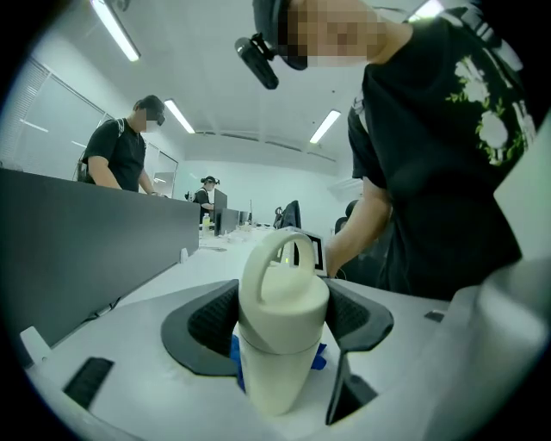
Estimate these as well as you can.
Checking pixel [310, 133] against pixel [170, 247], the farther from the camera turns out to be pixel [310, 133].
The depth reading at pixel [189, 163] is 3.2 m.
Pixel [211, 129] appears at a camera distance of 3.1 m.
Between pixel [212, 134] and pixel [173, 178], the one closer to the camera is pixel [173, 178].
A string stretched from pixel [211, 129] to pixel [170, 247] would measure 4.1 m.
